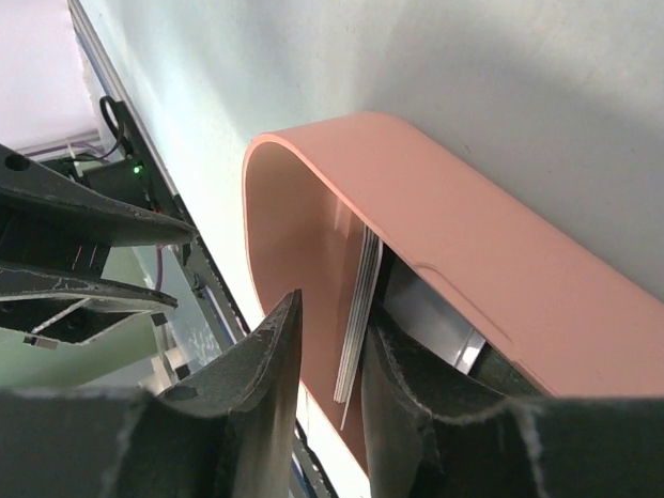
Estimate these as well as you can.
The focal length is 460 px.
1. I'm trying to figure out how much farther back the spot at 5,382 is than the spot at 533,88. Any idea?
63.8 inches
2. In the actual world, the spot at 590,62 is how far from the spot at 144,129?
18.5 inches
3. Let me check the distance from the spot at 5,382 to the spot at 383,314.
82.2 inches
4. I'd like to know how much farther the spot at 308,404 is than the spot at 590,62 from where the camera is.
9.6 inches
